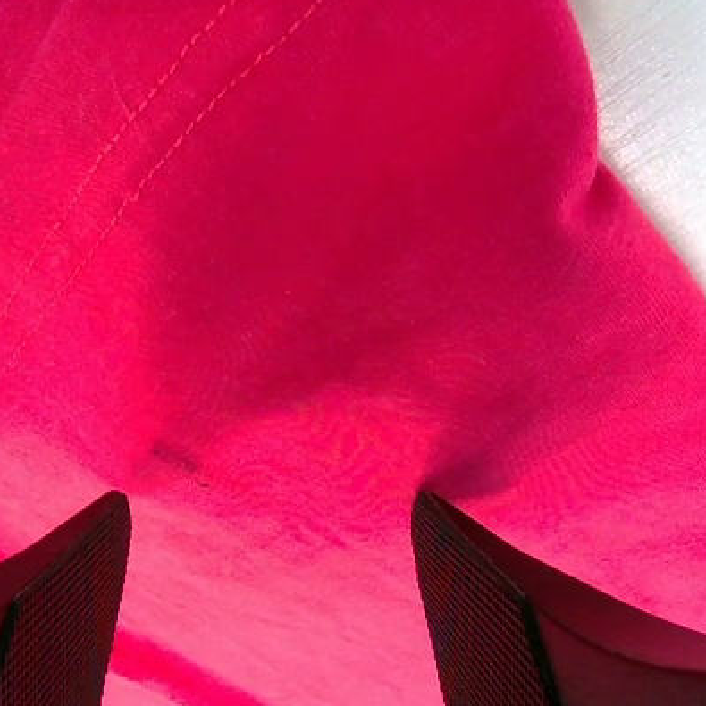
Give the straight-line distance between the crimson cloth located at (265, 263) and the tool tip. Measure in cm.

5.7 cm away.

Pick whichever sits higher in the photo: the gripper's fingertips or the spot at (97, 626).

In the photo, the gripper's fingertips appear higher than the spot at (97, 626).

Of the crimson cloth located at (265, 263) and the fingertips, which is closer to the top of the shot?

The crimson cloth located at (265, 263) is closer to the top edge than the fingertips.

